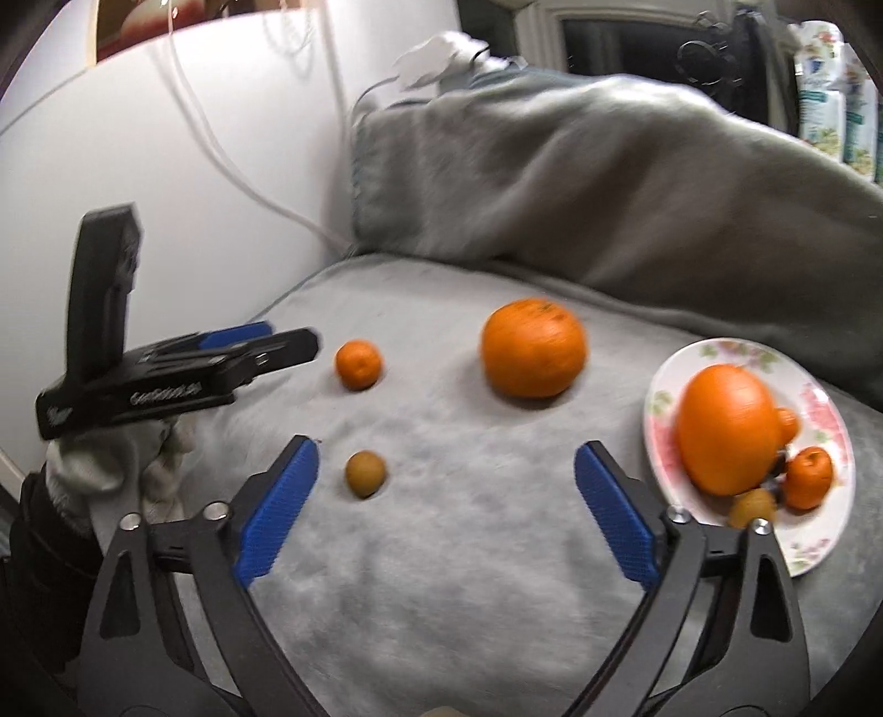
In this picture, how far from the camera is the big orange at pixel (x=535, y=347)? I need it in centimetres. About 19.8 centimetres.
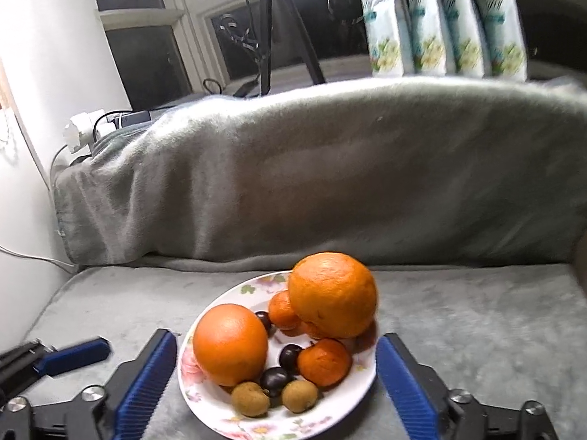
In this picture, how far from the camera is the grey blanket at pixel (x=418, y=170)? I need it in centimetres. About 24.0 centimetres.
